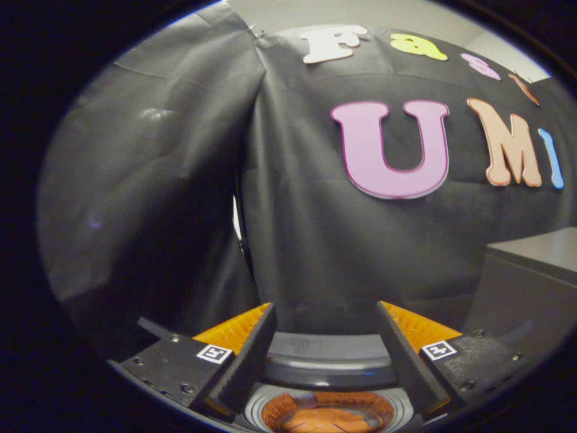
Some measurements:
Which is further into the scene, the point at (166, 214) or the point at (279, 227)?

point at (279, 227)

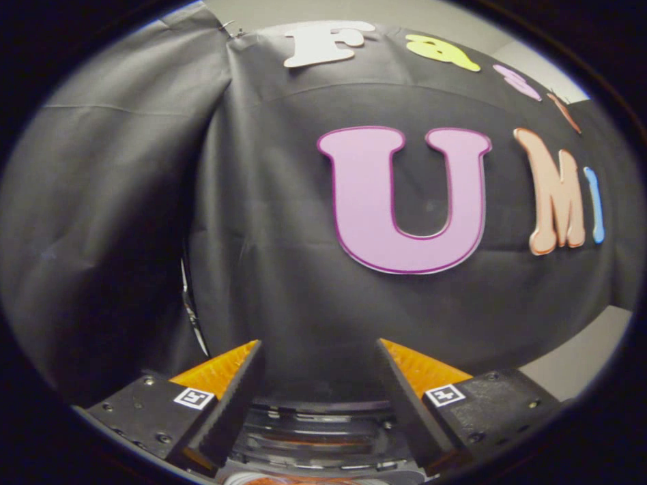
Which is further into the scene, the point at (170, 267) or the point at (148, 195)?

point at (170, 267)

